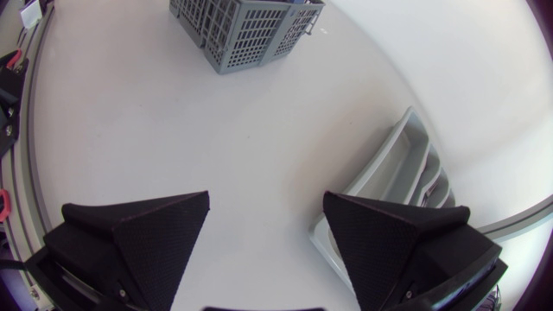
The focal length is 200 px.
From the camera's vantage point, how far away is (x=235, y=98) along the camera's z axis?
245mm

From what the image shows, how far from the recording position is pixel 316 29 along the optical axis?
16.03 inches

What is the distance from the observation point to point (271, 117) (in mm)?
253

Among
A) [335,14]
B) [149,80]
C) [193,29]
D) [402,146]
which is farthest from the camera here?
[335,14]

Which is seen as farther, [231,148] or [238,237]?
[231,148]

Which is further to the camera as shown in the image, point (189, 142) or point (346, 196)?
point (189, 142)

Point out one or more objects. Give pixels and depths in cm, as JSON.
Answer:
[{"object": "basket", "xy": [246, 30], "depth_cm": 18.9}, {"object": "organizer", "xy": [389, 182], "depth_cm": 29.4}]

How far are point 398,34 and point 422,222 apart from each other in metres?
0.703

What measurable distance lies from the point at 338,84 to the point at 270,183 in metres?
0.239

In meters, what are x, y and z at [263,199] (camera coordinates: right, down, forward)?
(-0.005, 0.059, 0.208)

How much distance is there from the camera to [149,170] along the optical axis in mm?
174

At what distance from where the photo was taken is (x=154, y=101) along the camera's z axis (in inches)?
7.94

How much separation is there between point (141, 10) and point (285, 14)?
0.285 m

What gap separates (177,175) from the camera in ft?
0.603

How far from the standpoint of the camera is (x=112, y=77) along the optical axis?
18.8 centimetres

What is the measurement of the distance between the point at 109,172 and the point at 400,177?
42.6 cm

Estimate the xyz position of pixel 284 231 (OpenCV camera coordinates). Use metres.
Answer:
(0.018, 0.095, 0.202)

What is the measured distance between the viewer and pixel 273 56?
277 millimetres
